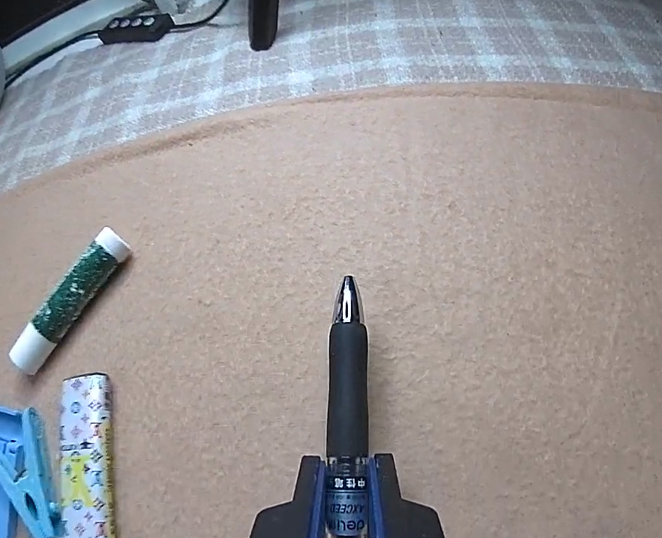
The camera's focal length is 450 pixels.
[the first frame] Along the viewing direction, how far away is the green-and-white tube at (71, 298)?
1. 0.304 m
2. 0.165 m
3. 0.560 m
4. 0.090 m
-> 2
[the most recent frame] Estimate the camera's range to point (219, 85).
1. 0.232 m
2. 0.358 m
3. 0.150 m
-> 1
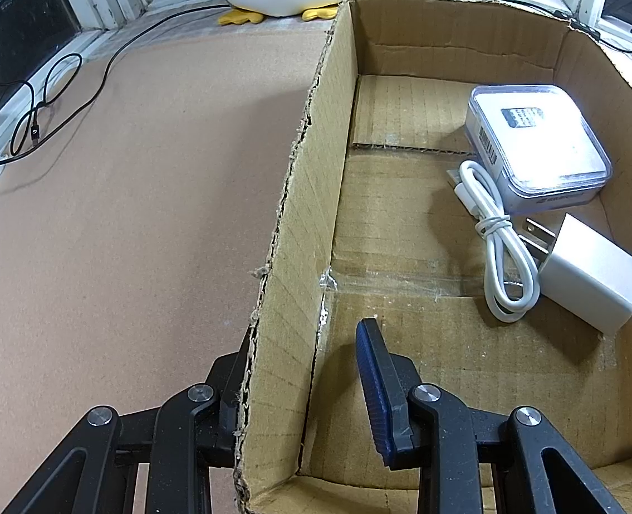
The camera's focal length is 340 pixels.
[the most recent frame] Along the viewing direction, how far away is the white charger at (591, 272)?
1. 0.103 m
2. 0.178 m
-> 1
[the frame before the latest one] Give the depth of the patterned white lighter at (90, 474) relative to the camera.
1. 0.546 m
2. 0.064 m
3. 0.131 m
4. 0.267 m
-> 3
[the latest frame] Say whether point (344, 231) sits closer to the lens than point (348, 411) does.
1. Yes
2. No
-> 2
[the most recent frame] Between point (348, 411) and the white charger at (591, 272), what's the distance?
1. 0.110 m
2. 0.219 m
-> 1
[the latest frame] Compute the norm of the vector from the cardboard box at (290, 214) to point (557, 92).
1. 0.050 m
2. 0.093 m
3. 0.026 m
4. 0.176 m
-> 4
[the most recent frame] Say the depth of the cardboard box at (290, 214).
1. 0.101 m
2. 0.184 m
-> 1
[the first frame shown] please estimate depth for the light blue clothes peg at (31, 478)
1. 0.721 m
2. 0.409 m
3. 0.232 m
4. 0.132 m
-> 4
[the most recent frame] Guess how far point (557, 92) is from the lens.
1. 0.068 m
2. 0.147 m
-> 2
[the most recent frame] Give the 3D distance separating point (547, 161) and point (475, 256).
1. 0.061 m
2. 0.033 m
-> 1
